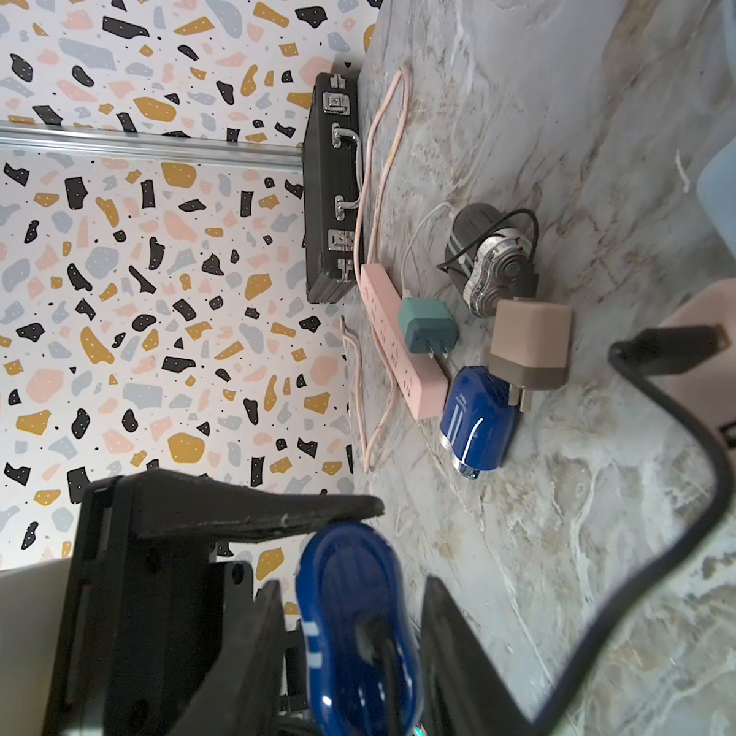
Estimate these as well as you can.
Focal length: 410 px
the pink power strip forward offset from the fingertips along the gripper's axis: 25.8cm
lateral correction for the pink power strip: right
